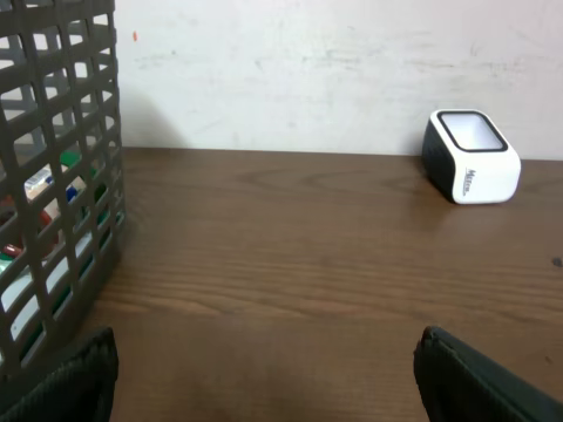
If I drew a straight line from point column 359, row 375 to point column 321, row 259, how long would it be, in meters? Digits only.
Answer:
0.132
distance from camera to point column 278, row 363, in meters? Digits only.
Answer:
0.280
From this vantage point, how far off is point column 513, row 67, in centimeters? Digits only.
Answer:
56.1
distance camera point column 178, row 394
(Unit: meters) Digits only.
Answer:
0.255
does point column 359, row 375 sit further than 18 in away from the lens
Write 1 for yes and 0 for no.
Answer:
0
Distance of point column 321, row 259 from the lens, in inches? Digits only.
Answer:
15.2
